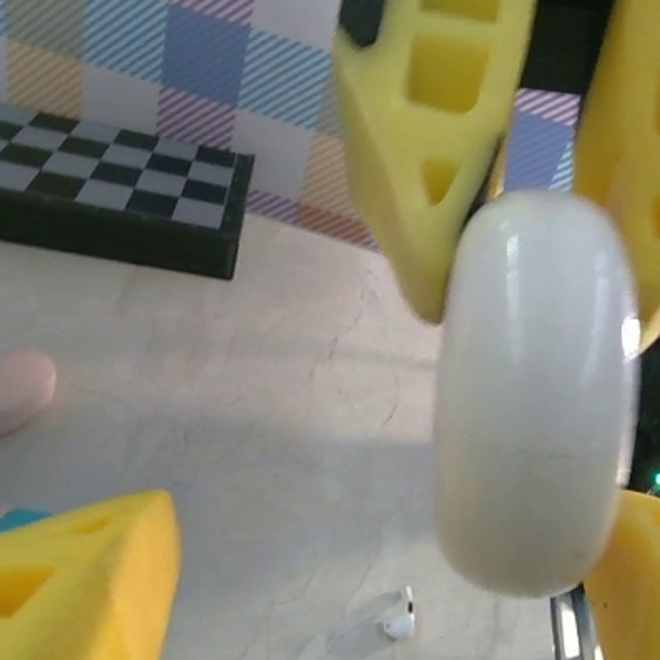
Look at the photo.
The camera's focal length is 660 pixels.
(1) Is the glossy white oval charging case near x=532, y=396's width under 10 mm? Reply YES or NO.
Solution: NO
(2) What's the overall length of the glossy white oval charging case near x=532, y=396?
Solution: A ruler laid along the glossy white oval charging case near x=532, y=396 would read about 44 mm.
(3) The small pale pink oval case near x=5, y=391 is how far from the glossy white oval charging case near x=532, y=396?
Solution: The straight-line distance between the glossy white oval charging case near x=532, y=396 and the small pale pink oval case near x=5, y=391 is 404 mm.
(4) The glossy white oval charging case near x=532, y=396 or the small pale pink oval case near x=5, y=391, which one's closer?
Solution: In this photo, of the small pale pink oval case near x=5, y=391 and the glossy white oval charging case near x=532, y=396, the one closer to the camera is the glossy white oval charging case.
